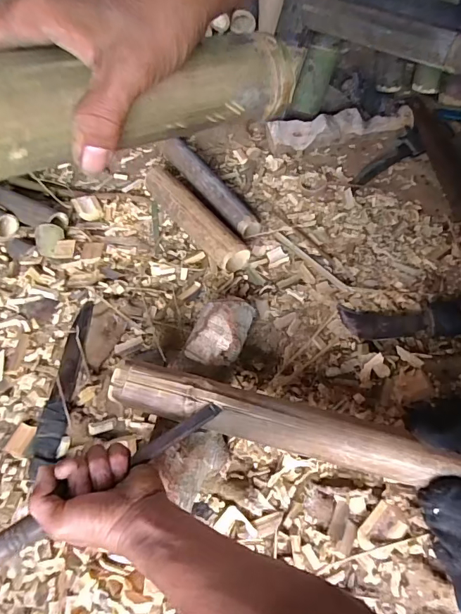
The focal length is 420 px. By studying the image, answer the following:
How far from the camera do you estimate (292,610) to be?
294 mm

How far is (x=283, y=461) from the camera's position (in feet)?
1.78

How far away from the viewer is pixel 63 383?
0.61 meters

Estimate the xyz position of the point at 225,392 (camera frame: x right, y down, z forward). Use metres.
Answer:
(-0.004, 0.098, 0.507)

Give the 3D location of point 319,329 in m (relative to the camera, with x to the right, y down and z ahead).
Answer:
(0.137, 0.032, 0.636)

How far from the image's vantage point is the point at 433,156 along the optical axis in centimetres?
74.9

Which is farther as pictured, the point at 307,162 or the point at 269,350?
the point at 307,162

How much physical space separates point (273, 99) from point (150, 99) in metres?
0.11

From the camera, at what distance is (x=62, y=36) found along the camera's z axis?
21.7cm

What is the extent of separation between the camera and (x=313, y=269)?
2.270 ft

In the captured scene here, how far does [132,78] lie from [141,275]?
507mm

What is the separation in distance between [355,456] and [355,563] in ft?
0.39

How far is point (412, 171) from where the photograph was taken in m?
0.79

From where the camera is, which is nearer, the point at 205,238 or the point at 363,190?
the point at 205,238

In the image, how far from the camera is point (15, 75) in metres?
0.21

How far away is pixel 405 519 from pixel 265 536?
162 mm

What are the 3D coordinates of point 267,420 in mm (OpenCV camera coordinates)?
(44, 126, 493)

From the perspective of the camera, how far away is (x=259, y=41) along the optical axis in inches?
11.39

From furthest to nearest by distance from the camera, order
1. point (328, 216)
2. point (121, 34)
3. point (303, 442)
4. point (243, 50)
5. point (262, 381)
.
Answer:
point (328, 216), point (262, 381), point (303, 442), point (243, 50), point (121, 34)

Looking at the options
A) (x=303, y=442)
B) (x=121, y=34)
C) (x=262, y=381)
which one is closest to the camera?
(x=121, y=34)

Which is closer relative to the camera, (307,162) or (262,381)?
(262,381)

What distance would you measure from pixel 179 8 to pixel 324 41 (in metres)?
0.73

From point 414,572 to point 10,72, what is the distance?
0.58 m
